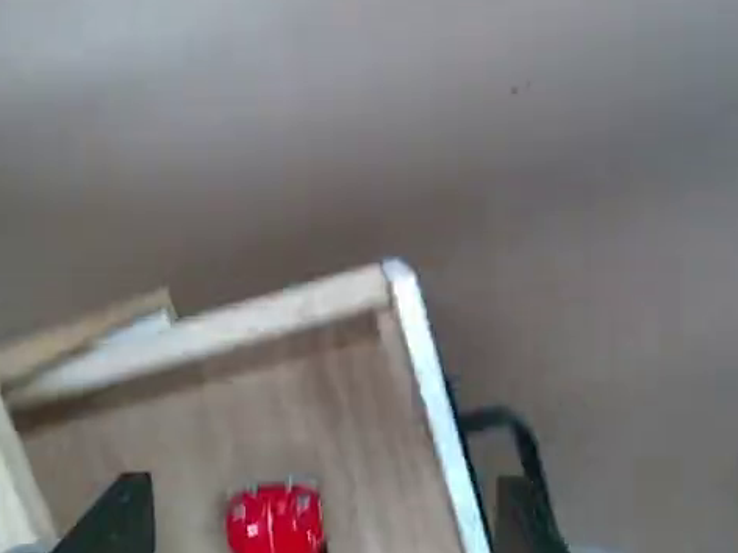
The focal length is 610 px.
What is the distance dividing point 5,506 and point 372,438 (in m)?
0.160

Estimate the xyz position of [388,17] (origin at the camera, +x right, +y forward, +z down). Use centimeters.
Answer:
(1.3, 39.6, -16.8)

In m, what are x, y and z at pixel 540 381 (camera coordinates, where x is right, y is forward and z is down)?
(0.118, 0.419, 0.073)

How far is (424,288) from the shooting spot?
41.4 cm

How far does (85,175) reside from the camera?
41.0 cm

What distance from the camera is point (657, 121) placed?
0.399 metres

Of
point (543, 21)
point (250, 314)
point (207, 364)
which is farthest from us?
point (543, 21)

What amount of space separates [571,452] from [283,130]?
29.8 centimetres

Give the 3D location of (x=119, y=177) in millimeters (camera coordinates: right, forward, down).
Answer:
(-169, 410, -67)

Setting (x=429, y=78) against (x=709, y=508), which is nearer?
(x=429, y=78)

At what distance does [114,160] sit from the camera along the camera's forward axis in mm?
408

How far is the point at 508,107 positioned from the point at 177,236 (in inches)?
9.37

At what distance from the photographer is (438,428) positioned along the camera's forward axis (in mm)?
235

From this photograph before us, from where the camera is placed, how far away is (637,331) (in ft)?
1.359

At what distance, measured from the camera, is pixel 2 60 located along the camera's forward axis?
1.320 feet

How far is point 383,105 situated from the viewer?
0.402m

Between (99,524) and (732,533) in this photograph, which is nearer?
(99,524)

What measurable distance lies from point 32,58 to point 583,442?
0.459 meters

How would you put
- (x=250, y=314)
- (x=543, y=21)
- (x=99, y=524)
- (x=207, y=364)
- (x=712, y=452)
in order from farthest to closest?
(x=712, y=452)
(x=543, y=21)
(x=207, y=364)
(x=250, y=314)
(x=99, y=524)

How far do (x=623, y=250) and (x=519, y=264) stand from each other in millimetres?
69

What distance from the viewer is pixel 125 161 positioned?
1.340ft

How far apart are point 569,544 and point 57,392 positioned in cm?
35.8

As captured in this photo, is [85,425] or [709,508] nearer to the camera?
[85,425]
